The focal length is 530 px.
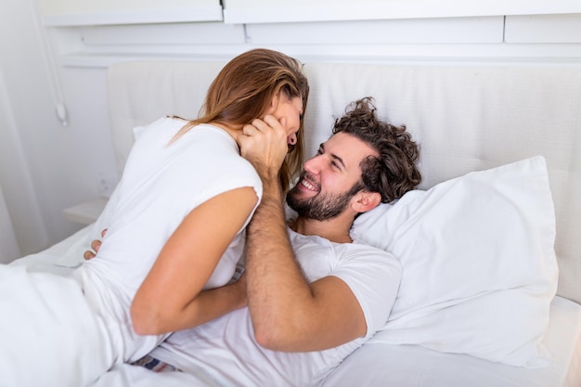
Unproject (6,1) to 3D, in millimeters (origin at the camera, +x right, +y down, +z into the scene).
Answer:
(-1257, -849, 2359)

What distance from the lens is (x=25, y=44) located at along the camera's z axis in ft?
8.12

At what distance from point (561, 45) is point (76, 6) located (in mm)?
1900

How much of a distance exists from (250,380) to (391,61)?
1074 millimetres

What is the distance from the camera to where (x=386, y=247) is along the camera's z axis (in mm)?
1427

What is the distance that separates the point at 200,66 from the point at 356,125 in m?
0.68

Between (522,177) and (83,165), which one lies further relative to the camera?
(83,165)

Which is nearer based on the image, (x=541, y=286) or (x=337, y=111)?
(x=541, y=286)

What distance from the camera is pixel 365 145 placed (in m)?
1.46

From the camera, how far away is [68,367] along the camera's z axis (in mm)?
1022

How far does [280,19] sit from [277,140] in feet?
2.16

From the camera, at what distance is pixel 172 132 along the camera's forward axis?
4.01 feet

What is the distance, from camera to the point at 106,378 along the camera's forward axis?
1090 mm

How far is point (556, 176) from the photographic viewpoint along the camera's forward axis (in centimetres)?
129

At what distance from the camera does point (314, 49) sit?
6.03 ft

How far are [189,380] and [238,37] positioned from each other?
1350 millimetres

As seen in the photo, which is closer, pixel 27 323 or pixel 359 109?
pixel 27 323

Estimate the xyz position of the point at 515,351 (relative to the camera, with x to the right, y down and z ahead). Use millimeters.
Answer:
(502, 352, 1191)

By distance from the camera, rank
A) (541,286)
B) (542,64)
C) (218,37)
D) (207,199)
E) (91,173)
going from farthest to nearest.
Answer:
(91,173), (218,37), (542,64), (541,286), (207,199)

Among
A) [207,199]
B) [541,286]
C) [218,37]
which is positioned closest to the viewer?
[207,199]

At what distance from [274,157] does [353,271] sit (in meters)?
0.33

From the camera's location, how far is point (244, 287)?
4.23ft

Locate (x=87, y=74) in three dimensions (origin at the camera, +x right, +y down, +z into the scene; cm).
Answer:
(-96, -56, 253)
